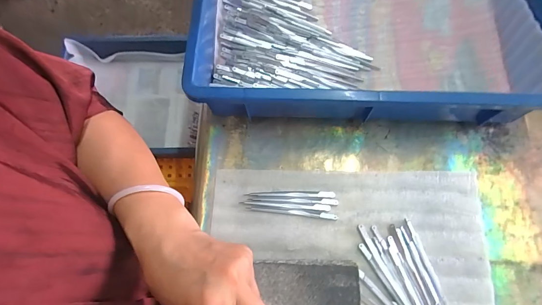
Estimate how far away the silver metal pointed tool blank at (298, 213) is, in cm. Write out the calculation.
Endpoints: (248, 206), (337, 216)
Physical size ≈ 10.8 cm
Size in the image = √((337 − 248)² + (216 − 206)²) = 90 px
Focal length ≈ 300 px
Distance from the camera = focal length × physical size / size in the image = 300 × 10.8 / 90 = 36.0 cm
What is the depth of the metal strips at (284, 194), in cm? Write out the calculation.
Endpoints: (244, 194), (335, 195)
Physical size ≈ 11.1 cm
Size in the image = √((335 − 244)² + (195 − 194)²) = 91 px
Distance from the camera = focal length × physical size / size in the image = 300 × 11.1 / 91 = 36.6 cm
